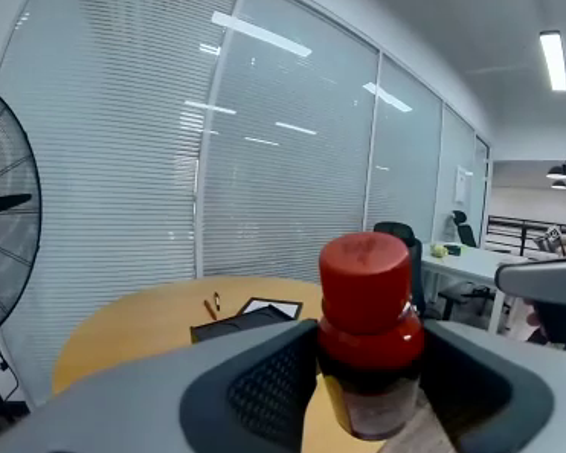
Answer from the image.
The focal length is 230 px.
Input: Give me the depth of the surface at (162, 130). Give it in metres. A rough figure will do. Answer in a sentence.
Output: The surface at (162, 130) is at a depth of 1.00 m.
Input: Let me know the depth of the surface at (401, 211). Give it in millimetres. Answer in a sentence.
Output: The surface at (401, 211) lies at roughly 1796 mm from the camera.
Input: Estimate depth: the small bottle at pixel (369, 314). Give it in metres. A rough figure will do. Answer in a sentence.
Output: Relative to the camera, the small bottle at pixel (369, 314) sits at a depth of 0.08 m.
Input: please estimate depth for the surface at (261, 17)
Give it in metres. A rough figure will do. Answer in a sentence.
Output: The depth of the surface at (261, 17) is 1.05 m.
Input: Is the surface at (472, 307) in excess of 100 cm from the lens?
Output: yes
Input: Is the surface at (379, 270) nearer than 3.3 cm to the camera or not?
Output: no
